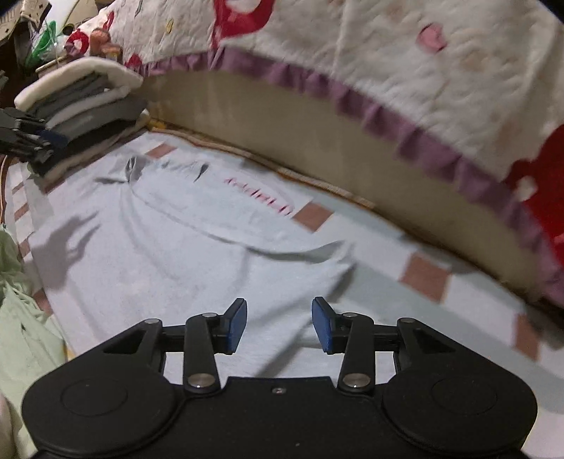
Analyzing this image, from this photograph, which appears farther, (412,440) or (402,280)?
(402,280)

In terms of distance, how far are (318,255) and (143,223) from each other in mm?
271

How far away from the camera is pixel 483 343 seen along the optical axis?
0.24 m

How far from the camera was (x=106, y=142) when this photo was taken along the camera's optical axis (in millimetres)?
590

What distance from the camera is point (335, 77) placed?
1.012 ft

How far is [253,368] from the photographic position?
238 mm

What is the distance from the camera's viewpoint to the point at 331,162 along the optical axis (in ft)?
1.36

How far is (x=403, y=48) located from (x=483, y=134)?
0.440 ft

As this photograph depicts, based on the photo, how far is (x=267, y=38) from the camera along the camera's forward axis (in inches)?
12.74

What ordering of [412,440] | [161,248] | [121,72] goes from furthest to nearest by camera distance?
[121,72] > [161,248] > [412,440]

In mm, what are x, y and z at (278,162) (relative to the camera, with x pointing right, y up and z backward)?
(0, 162, -500)

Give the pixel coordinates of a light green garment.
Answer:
[21,317]

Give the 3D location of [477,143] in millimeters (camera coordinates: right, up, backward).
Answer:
(217, 111, -210)

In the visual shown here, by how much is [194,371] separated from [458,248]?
403mm

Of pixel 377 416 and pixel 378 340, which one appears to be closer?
pixel 377 416

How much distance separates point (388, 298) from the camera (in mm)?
294

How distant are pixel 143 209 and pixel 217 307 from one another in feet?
0.77

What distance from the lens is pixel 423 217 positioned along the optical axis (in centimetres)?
35.3
